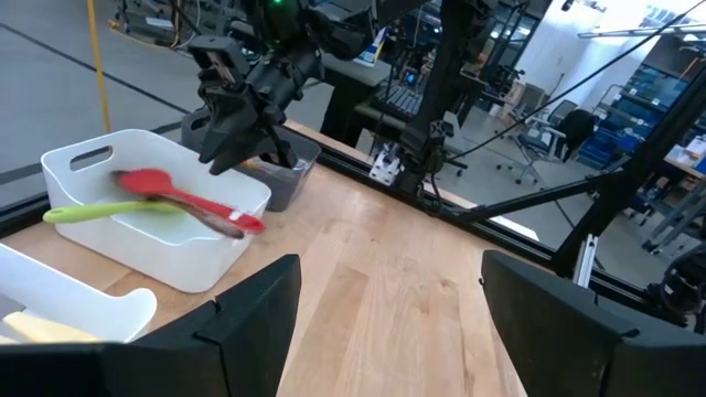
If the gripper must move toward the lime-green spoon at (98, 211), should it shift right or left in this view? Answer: left
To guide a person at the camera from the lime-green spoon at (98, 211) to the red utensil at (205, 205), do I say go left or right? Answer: right
